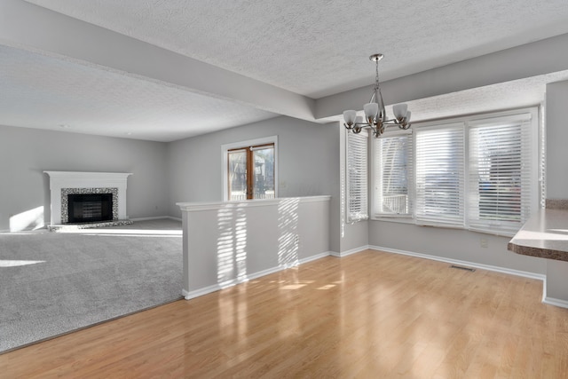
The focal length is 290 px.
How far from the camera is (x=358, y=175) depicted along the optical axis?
17.0 ft

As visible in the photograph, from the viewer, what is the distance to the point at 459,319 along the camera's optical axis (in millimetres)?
2699

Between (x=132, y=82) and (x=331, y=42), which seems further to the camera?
(x=132, y=82)

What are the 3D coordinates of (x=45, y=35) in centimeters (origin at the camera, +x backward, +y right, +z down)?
(-221, -180, -116)

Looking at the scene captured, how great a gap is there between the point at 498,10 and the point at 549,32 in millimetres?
791

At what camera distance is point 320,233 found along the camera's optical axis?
4926mm

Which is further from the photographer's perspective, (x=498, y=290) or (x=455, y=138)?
(x=455, y=138)

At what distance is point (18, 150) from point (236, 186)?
5482 mm

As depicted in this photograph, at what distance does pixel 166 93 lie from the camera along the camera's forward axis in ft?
14.4

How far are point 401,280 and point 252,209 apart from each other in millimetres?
2129

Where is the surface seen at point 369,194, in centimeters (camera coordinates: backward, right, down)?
(-544, 159, 10)

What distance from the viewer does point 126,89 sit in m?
4.21

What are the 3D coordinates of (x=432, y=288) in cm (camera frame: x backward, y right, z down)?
(-346, 176, 118)

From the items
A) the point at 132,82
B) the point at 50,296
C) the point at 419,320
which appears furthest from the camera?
the point at 132,82

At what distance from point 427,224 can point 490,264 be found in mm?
986

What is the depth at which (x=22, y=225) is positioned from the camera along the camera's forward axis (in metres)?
7.30

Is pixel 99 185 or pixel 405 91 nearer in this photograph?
pixel 405 91

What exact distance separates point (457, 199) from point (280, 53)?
346 centimetres

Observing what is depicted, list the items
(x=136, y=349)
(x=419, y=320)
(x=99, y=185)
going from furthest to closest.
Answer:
(x=99, y=185)
(x=419, y=320)
(x=136, y=349)

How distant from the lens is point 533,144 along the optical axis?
380cm

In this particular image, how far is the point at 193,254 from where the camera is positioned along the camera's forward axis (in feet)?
10.7

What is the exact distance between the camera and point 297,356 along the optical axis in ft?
7.04

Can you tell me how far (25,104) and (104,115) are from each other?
3.89 ft
